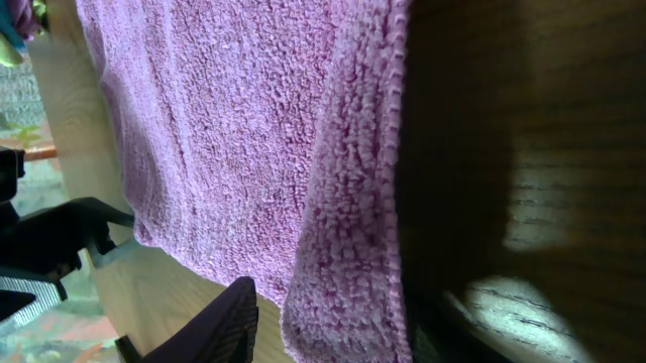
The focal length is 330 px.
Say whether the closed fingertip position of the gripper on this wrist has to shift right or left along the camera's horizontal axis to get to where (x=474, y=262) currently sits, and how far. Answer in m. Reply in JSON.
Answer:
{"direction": "right", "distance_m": 0.036}

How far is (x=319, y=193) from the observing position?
8.4cm

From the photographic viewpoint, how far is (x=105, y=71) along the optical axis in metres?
0.248

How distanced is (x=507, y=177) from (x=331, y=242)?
0.041 meters

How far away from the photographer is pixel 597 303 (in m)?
0.060

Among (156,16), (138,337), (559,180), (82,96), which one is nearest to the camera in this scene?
(559,180)

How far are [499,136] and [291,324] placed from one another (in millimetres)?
70

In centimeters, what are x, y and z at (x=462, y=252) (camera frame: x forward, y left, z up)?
(7.7, -3.4, -1.7)

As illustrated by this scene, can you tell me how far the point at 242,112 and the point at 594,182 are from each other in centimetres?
11.2

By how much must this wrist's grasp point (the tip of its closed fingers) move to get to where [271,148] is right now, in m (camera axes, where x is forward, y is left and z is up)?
(0.028, 0.018, 0.047)

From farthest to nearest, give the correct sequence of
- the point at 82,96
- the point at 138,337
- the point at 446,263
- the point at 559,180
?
the point at 138,337 > the point at 82,96 > the point at 446,263 > the point at 559,180

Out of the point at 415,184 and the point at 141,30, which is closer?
the point at 415,184

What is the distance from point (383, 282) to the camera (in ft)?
0.239

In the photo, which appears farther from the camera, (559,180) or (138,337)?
(138,337)

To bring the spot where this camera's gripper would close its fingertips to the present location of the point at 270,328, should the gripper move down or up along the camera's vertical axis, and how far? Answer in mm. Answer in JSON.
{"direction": "down", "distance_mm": 38}

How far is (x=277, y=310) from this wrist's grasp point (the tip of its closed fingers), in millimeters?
64

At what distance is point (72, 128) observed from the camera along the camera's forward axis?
1.519 feet

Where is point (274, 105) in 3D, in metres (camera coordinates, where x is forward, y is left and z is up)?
(0.116, 0.016, 0.026)

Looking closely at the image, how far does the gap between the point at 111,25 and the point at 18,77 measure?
106.8 centimetres

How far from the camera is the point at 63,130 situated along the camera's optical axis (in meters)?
0.540

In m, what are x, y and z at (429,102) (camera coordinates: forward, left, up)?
(0.075, -0.025, 0.018)

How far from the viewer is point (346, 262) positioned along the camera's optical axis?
3.05 inches

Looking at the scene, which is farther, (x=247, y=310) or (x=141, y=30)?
(x=141, y=30)

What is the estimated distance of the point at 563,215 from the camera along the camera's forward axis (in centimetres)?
6.1

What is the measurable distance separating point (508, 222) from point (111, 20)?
261 mm

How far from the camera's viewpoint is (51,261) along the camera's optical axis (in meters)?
0.276
